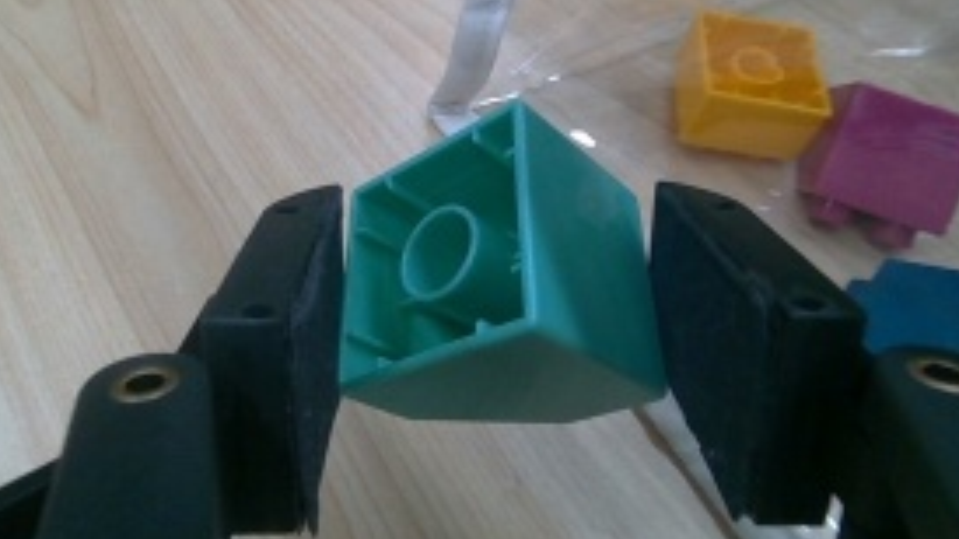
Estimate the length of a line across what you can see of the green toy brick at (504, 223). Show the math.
Real size ≈ 4.3 cm
Opposite edges: (504, 110), (504, 421)
Size in pixels = 421 − 110 = 311 px
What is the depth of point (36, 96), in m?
0.201
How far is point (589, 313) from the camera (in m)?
0.090
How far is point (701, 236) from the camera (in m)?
0.088
